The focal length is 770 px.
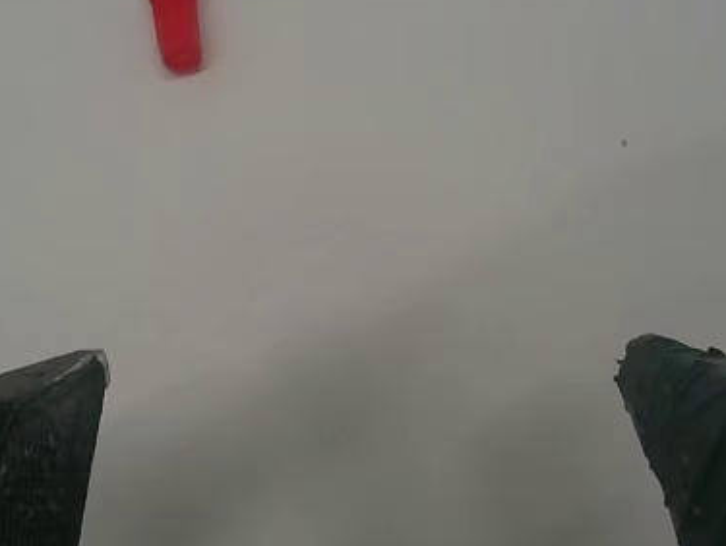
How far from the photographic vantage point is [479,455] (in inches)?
5.21

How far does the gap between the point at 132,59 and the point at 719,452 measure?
0.170 metres

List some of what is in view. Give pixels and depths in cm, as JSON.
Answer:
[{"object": "red cap", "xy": [175, 6], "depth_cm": 19.4}]

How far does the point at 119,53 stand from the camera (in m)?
0.200

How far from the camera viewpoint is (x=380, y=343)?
0.503 feet

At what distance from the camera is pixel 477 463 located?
132 mm

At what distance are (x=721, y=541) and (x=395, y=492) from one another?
6.0 centimetres

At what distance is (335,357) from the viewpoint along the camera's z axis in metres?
0.152

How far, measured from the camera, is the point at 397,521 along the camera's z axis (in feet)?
0.419

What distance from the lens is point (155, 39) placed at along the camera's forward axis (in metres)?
0.202

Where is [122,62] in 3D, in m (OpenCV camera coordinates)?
(-0.063, -0.055, 0.199)

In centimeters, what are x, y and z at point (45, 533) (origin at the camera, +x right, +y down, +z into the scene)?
(-3.2, 2.7, 7.5)

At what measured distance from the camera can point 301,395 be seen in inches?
5.71
